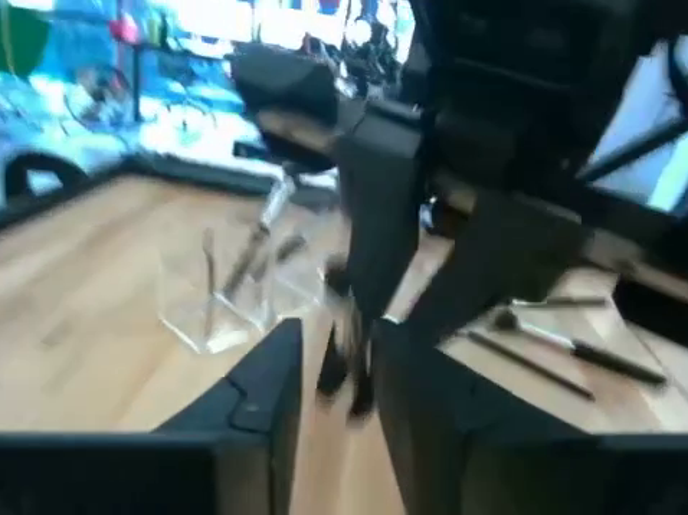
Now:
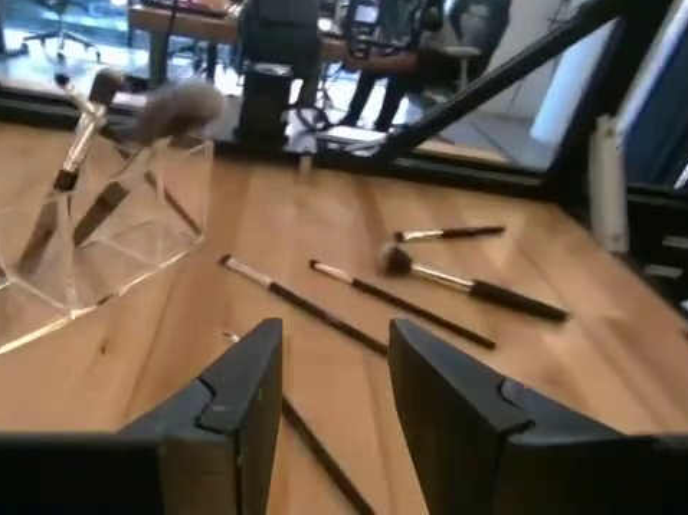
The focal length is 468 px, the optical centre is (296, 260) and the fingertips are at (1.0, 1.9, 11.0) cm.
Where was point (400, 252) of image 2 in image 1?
[509, 313]
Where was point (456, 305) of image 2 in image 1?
[561, 361]
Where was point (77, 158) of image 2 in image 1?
[272, 216]
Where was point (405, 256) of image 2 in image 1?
[512, 316]
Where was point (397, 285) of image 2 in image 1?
[508, 339]
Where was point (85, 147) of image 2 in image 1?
[279, 209]
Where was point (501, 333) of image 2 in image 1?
[602, 388]
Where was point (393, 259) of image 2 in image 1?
[502, 318]
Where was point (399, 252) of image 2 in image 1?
[508, 313]
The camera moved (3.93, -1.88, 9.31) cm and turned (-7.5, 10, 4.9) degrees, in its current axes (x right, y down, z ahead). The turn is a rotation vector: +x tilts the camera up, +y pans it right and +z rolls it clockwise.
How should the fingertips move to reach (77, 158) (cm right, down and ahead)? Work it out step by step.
Same point in image 1: (272, 216)
Lens distortion: small
Without the rotation = (272, 216) rotated by (7.5, -10, -4.9) degrees = (180, 157)
Parallax in x = 180 - 77 = 103 px
Pixels from centre = 180 - 296 = -116 px
Depth = (focal length * move right - pixels from centre * move ahead) / parallax = (468 * 3.93 - (-116) * 9.31) / 103 = (1839.24 - (-1079.96)) / 103 = 2919.2 / 103 = 28.3 cm
Right of the camera ≈ -13.4 cm
Down from the camera ≈ -6.2 cm
Offset = (right, down, depth) - fingertips = (-13.4, -6.2, 28.3) - (1.0, 1.9, 11.0) = (-14.4, -8.1, 17.3) cm
Between the fingers? no
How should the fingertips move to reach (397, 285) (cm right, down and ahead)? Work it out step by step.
Same point in image 1: (508, 339)
Lens distortion: small
Without the rotation = (508, 339) rotated by (7.5, -10, -4.9) degrees = (417, 260)
Parallax in y = 260 - 285 = -25 px
Pixels from centre = 260 - 260 = 0 px
Depth = (focal length * move down - pixels from centre * move ahead) / parallax = (468 * (-1.88) - 0 * 9.31) / (-25) = (-879.84 - 0) / (-25) = -879.84 / (-25) = 35.2 cm
Right of the camera = (x - centre x) * depth / focal length = (397 - 296) * 35.2 / 468 = 7.6 cm
Down from the camera = (y - centre y) * depth / focal length = (285 - 260) * 35.2 / 468 = 1.9 cm
Offset = (right, down, depth) - fingertips = (7.6, 1.9, 35.2) - (1.0, 1.9, 11.0) = (6.6, 0.0, 24.2) cm
Between the fingers? no
